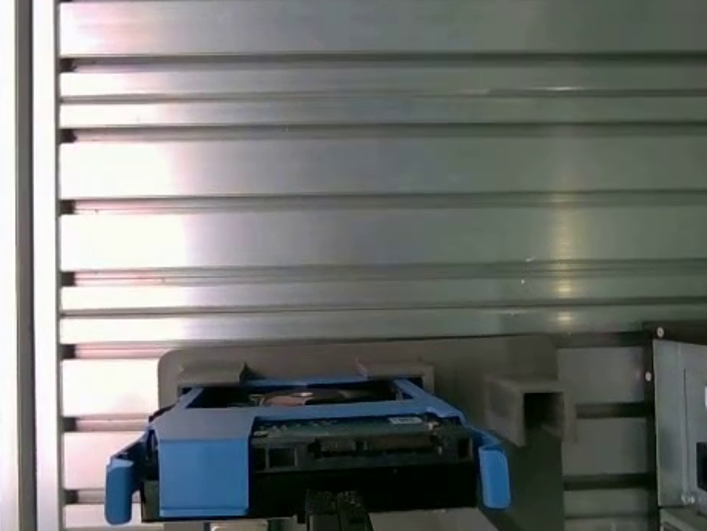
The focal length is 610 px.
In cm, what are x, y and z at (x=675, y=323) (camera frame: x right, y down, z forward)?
(16.8, 3.0, 33.1)

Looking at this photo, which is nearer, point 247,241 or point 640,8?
point 247,241

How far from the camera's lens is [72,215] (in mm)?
322

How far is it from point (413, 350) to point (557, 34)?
0.20 metres

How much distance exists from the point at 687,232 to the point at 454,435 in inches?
9.63

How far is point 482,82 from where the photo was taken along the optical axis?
0.35 metres

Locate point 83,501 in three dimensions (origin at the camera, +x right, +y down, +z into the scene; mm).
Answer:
(-148, 129, 318)

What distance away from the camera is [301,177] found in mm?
335

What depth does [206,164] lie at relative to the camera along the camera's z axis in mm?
330

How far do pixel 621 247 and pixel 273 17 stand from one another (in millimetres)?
234

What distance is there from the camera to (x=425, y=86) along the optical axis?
0.34 meters

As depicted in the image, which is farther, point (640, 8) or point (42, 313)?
point (640, 8)

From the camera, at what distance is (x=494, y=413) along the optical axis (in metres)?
0.32

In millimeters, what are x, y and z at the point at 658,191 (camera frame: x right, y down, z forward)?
(172, -42, 358)

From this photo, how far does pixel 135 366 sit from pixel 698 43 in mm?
365

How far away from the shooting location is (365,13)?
0.34 meters

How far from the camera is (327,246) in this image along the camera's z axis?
1.100 ft

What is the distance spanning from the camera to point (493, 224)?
34.6 centimetres

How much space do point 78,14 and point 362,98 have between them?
0.17 meters

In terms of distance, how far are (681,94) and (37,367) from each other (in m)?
0.39
